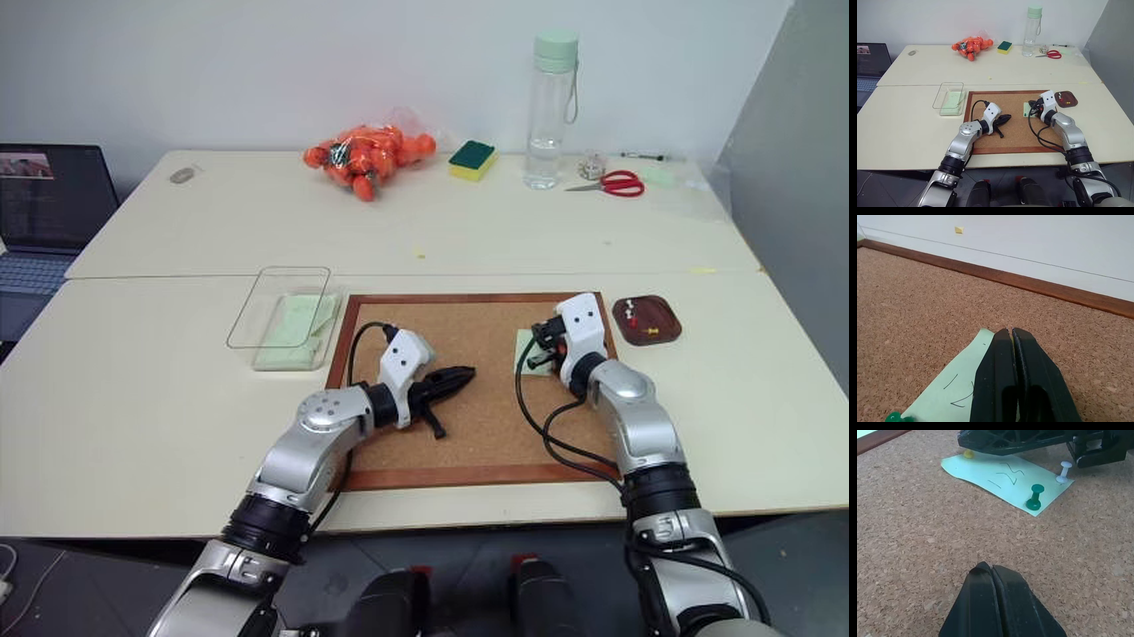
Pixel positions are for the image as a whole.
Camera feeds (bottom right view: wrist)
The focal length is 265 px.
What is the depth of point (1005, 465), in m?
0.18
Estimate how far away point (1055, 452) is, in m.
0.20
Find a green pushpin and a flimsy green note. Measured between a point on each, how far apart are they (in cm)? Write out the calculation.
Green pushpin: pixel (1034, 497), depth ≈ 14.5 cm
Flimsy green note: pixel (1006, 478), depth ≈ 17.1 cm
Gap in the image plane ≈ 2.2 cm
Depth gap = 17.1 − 14.5 = 2.6 cm
Distance = √(gap in the image plane² + depth gap²) = √(2.2² + 2.6²) = 3.4 cm
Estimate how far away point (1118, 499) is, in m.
0.16
